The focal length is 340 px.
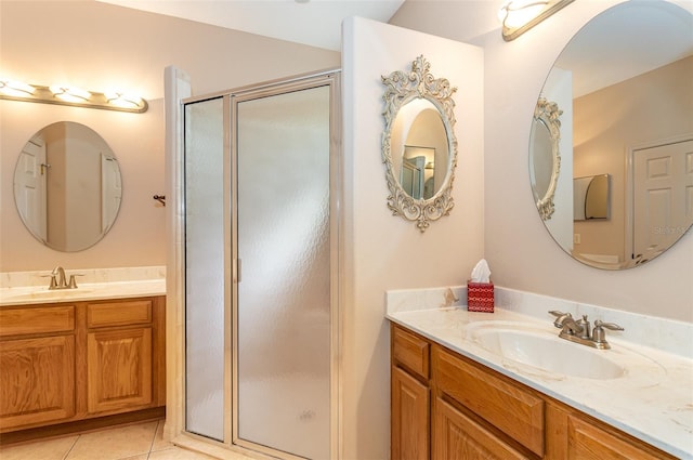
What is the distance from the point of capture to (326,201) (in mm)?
1775

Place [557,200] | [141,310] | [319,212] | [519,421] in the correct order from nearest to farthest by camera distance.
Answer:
1. [519,421]
2. [557,200]
3. [319,212]
4. [141,310]

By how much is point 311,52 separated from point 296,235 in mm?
2098

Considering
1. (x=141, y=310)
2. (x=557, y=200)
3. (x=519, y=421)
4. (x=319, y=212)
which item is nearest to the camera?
(x=519, y=421)

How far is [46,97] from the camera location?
2.42 metres

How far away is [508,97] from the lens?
68.1 inches

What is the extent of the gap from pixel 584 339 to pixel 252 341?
62.4 inches

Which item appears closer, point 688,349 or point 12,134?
point 688,349

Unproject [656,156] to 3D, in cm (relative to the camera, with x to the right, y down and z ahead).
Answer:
(106, -25, 115)

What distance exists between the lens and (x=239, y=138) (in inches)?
76.8

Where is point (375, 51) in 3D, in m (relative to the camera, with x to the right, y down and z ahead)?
(0.14, -0.88, 1.66)

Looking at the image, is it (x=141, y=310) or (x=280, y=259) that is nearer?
(x=280, y=259)

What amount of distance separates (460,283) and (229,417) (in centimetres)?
155

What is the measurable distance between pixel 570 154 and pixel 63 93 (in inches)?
127

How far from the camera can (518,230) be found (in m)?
1.70

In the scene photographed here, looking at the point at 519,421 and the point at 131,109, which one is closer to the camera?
the point at 519,421

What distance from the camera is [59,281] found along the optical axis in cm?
238

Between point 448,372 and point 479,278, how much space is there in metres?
0.63

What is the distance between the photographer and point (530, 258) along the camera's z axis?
1.63m

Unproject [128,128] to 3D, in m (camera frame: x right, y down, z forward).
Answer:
(-1.70, -0.79, 2.62)

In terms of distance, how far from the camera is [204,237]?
2.04 meters

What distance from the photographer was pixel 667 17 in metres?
1.14

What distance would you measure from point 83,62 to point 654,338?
145 inches
